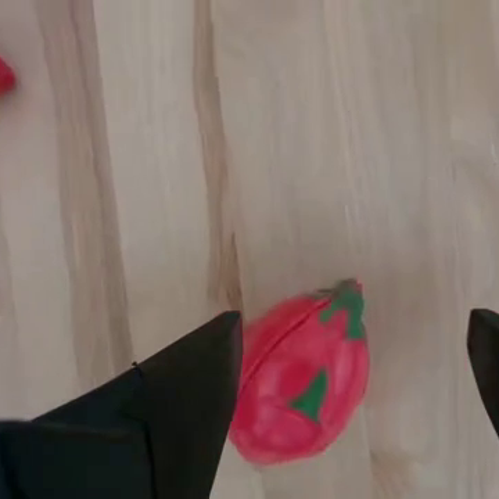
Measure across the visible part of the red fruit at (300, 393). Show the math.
True span ≈ 5.8 cm
Edge pixels: (290, 461), (316, 291)
Span in pixels = √((316 − 290)² + (461 − 291)²) = 172 px
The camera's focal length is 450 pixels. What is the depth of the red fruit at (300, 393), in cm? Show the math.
Depth = focal length × true span ÷ span in pixels = 450 × 5.8 ÷ 172 = 15.2 cm
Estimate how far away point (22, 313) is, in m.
0.183
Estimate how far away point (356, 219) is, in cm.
18.7
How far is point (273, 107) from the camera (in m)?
0.185
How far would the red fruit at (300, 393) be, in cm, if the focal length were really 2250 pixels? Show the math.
Depth = focal length × true span ÷ span in pixels = 2250 × 5.8 ÷ 172 = 75.9 cm
